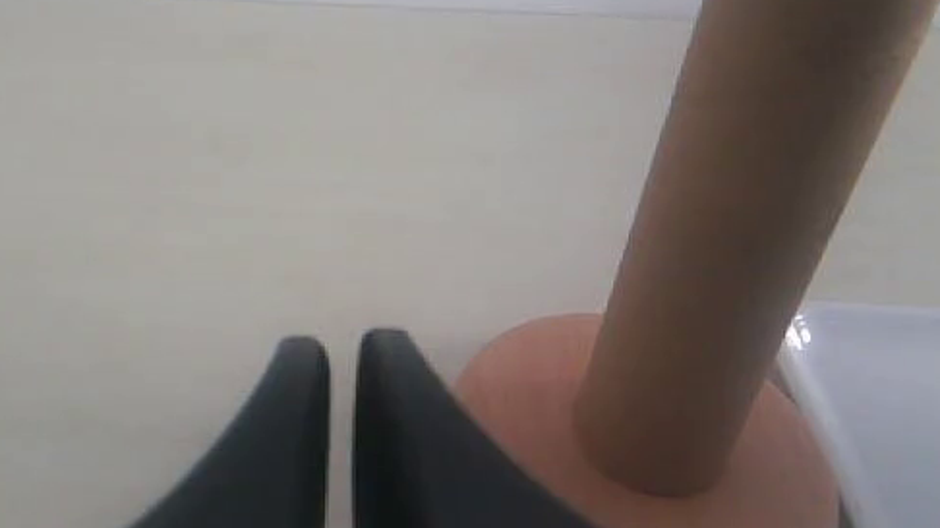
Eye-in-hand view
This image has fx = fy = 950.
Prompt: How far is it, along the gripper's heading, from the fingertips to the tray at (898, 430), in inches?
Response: 7.9 inches

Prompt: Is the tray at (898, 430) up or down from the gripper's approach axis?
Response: down

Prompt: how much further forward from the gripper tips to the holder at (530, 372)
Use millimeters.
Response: 197 millimeters

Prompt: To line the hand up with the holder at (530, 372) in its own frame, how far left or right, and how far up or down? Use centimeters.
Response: 6.6 centimeters right; 10.9 centimeters down

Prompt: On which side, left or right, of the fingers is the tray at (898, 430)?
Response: right

